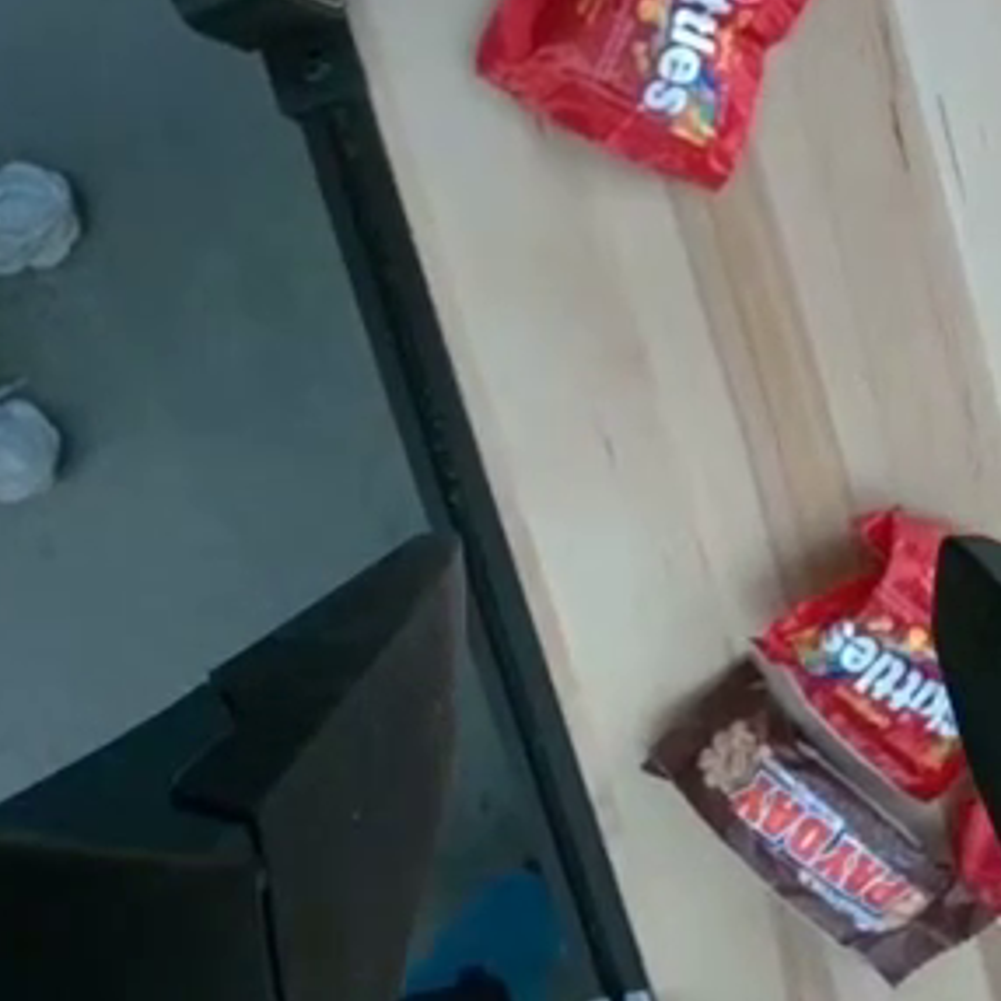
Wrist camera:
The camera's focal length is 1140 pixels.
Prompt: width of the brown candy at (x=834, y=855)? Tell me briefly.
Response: 0.035 m or so.

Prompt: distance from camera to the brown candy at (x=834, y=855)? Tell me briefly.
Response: It's roughly 0.305 m from the lens.

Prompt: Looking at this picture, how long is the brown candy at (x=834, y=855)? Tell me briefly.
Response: 0.095 m end to end.

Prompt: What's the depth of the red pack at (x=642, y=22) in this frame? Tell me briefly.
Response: It's about 0.285 m away.

